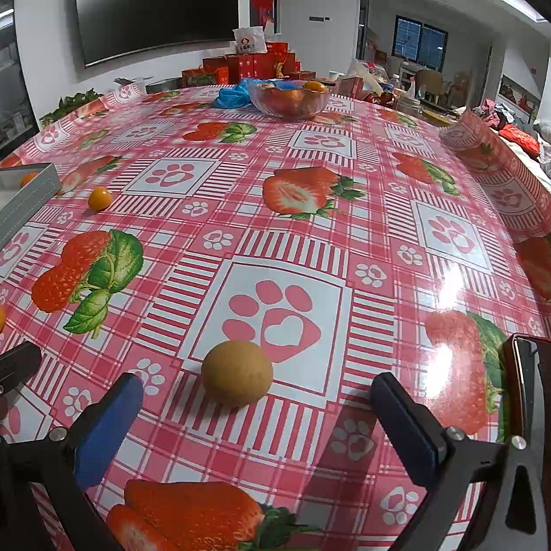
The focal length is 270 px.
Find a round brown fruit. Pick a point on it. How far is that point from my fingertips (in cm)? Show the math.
Where the fingertips would meet: pixel (257, 374), depth ≈ 12.9 cm
Round brown fruit: pixel (237, 373), depth ≈ 9.3 cm
Ahead = object depth - fingertip depth = 9.3 - 12.9 = -3.6 cm
Right of the fingertips ≈ -0.7 cm
Down from the fingertips ≈ -1.0 cm
Total distance = sqrt(ahead^2 + right^2 + down^2) = sqrt((-3.6)^2 + (-0.7)^2 + (-1.0)^2) = 3.8 cm
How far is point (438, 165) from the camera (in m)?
0.263
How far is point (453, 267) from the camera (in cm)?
15.7
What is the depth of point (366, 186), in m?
0.211
